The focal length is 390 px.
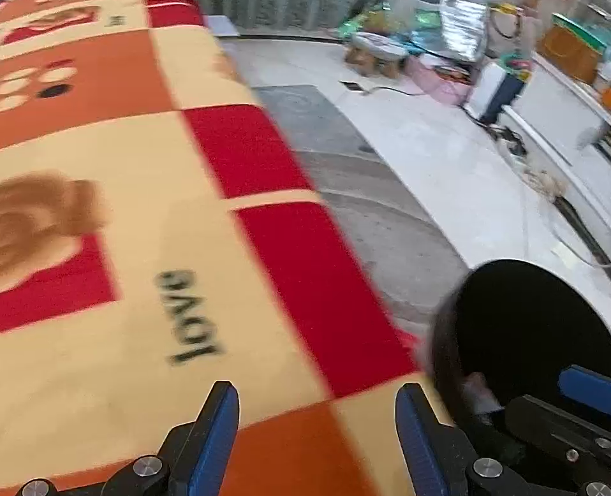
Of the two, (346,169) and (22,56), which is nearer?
(22,56)

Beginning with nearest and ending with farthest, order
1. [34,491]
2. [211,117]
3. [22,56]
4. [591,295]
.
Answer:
[34,491] → [211,117] → [22,56] → [591,295]

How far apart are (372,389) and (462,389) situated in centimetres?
6.1

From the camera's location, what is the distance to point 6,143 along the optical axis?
0.25m

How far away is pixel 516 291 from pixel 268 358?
23.6cm

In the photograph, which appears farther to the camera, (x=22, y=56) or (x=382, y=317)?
(x=22, y=56)

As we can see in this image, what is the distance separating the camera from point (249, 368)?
6.98 inches

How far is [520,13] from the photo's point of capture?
1442mm

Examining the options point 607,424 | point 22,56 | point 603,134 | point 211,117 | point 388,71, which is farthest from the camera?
point 388,71

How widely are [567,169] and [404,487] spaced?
5.169ft

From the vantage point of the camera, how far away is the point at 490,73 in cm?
154.0

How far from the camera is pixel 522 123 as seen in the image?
1.45 m

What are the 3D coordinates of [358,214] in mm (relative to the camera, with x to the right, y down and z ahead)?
(133, -86, 997)

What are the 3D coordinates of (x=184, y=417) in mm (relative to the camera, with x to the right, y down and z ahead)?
(-54, 73, 155)

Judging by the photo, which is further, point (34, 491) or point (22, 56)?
point (22, 56)

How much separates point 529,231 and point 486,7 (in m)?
1.19

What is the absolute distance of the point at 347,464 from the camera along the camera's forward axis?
0.15 m

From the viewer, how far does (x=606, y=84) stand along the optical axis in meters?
1.08

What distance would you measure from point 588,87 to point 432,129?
0.69 meters

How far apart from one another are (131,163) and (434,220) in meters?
0.94

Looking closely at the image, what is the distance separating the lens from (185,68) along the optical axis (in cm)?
36.9

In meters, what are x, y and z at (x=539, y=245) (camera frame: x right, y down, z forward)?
(0.765, -0.031, 1.134)

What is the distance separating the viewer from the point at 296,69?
5.148ft
